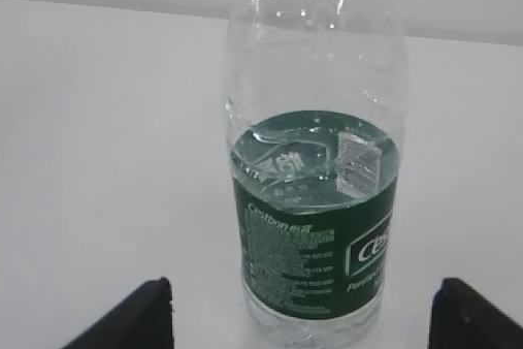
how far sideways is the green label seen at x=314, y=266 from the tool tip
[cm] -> 0.6 cm to the right
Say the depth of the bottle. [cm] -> About 39.4 cm
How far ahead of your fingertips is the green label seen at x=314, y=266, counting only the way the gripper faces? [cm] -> About 4.2 cm
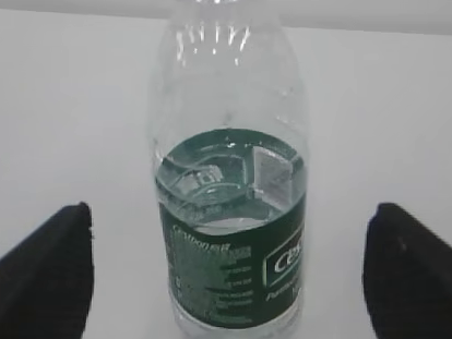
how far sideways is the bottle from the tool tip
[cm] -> 0.5 cm to the right
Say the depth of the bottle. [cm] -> About 37.4 cm
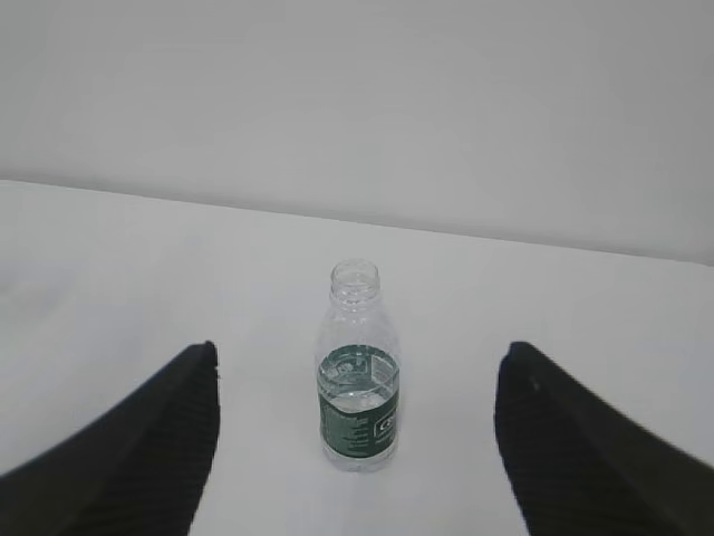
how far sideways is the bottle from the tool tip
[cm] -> 0.6 cm to the right
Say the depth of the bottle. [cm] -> About 34.7 cm
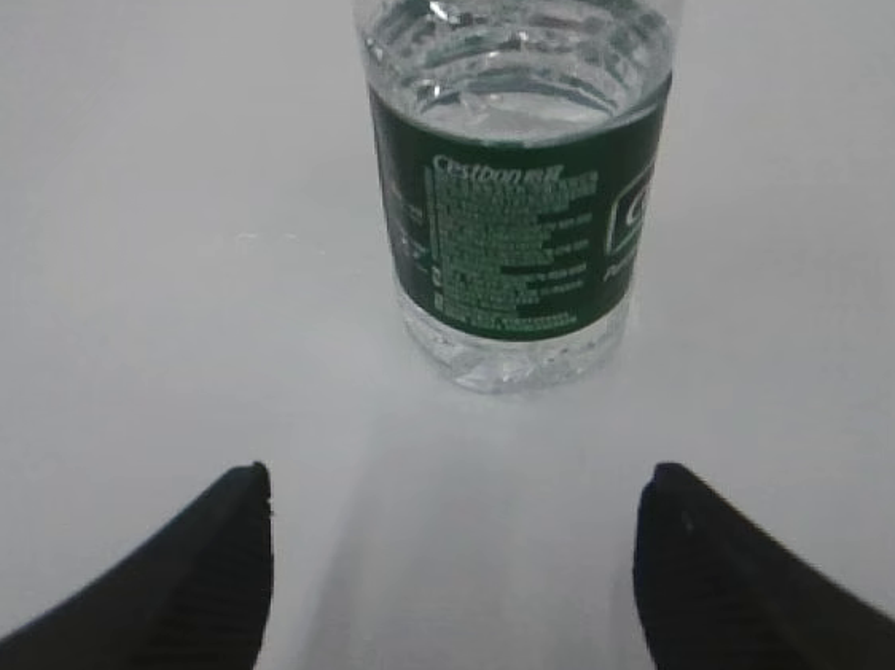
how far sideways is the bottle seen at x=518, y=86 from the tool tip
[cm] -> 1.3 cm to the right
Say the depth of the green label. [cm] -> About 14.9 cm
